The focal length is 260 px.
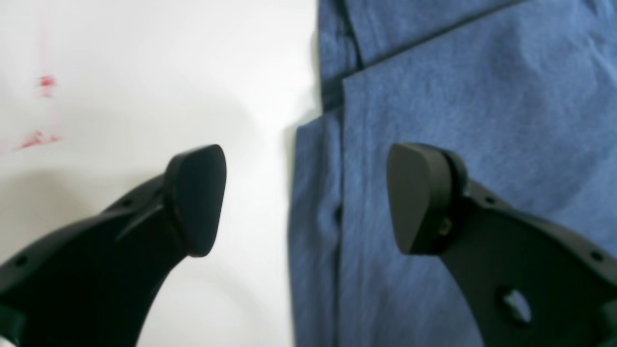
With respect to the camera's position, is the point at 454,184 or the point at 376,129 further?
the point at 376,129

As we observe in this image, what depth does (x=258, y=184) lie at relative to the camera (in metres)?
0.190

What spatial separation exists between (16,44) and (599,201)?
1.543ft

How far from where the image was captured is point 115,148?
0.181m

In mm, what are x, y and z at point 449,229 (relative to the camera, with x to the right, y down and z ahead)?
(41, 16, 78)

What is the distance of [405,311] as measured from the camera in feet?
0.645

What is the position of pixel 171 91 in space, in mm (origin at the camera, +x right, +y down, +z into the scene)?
(-101, -61, 187)

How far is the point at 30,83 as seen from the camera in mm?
178

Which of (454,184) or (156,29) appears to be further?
(156,29)

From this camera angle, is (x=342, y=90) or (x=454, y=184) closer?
(x=454, y=184)

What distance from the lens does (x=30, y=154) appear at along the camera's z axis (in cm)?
17.4

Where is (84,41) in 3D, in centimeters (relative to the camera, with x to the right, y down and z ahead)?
(-16.3, -9.6, 18.3)

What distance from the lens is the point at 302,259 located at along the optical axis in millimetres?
190

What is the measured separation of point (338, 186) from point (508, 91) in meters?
0.159

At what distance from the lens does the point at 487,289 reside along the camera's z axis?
0.220 feet

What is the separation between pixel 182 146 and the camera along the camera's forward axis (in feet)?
0.607

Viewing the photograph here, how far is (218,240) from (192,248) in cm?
10.9

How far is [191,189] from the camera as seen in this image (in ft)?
0.270

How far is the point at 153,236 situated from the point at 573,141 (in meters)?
0.303

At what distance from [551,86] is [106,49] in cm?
34.6

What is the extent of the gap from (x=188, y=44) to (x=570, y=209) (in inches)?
13.00
